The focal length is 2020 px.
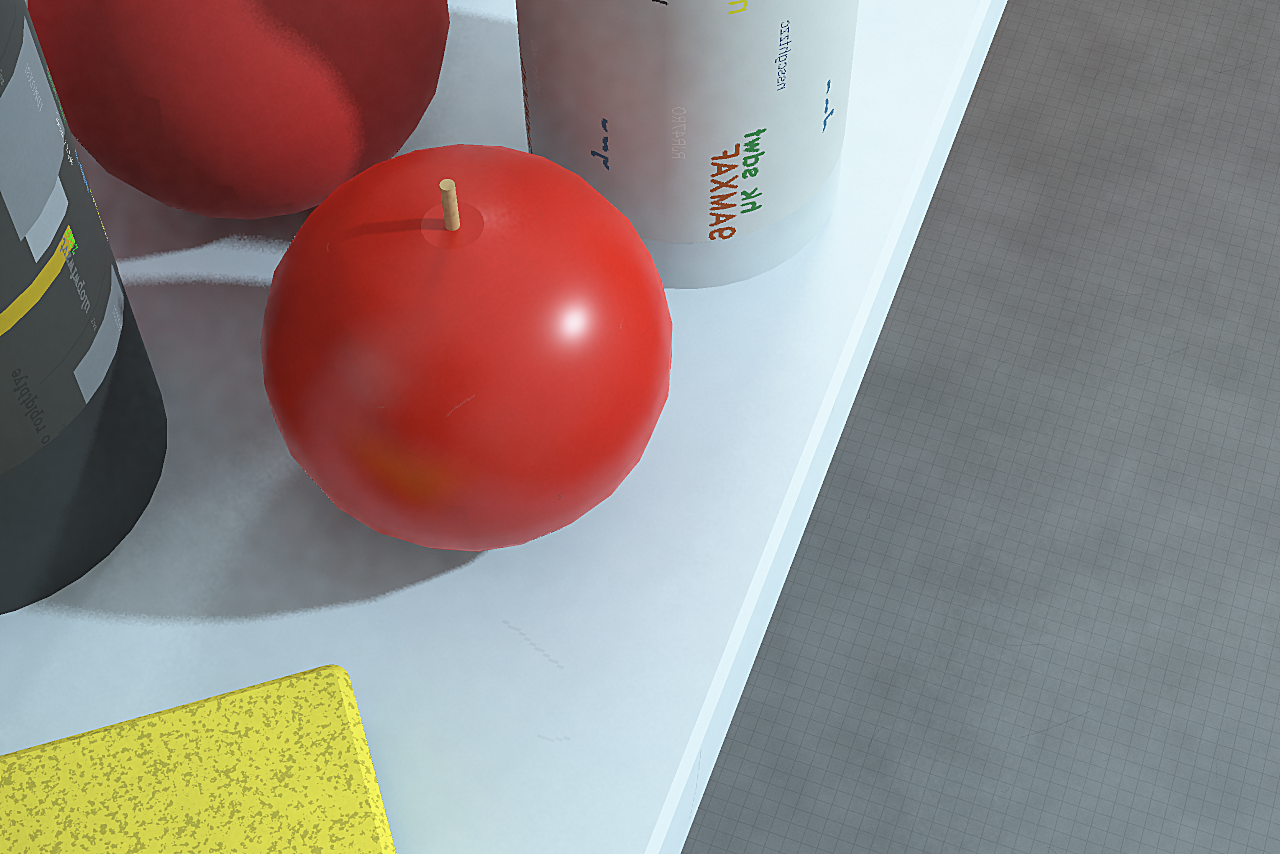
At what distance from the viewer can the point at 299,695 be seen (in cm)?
33.9

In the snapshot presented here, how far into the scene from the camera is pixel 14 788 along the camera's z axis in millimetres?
330

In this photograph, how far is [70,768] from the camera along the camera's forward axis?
1.090 ft

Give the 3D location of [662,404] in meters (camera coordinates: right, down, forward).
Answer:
(0.004, -0.004, 0.364)

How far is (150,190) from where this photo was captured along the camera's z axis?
1.319 ft

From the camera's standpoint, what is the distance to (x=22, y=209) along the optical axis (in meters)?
0.316

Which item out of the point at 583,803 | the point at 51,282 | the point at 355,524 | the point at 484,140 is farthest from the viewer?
the point at 484,140

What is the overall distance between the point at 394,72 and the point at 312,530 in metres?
0.090

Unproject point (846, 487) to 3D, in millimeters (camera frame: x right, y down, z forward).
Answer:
(141, 41, 1378)

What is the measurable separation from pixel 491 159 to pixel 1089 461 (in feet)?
3.572

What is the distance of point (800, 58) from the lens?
1.230ft

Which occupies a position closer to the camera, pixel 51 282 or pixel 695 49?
pixel 51 282

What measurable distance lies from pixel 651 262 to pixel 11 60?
0.379ft

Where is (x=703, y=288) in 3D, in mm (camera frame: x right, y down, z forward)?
(13, -29, 420)

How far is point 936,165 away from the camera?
1.508 ft

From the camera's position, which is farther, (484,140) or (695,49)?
(484,140)

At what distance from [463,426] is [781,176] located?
100mm

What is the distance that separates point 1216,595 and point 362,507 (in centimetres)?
106.9

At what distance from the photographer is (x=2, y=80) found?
301 millimetres

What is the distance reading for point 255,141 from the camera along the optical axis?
38.4 centimetres

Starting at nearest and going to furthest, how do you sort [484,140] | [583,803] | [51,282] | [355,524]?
[51,282] → [583,803] → [355,524] → [484,140]

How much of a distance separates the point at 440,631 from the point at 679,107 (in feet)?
0.350
